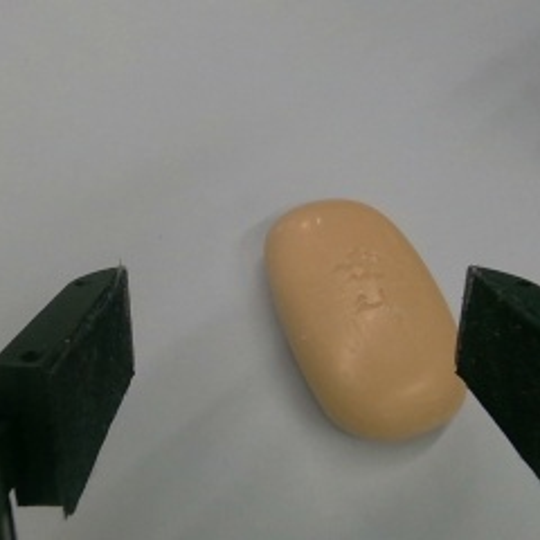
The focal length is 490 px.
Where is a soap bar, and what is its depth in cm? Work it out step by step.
Position in the image: (363, 316)
Endpoints: (313, 204), (417, 436)
Size in pixels = √((417 − 313)² + (436 − 204)²) = 254 px
Real size ≈ 8.7 cm
Distance = focal length × real size ÷ size in pixels = 490 × 8.7 ÷ 254 = 16.8 cm
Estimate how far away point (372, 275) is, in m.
0.164
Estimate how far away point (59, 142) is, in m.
0.220
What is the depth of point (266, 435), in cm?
15.8
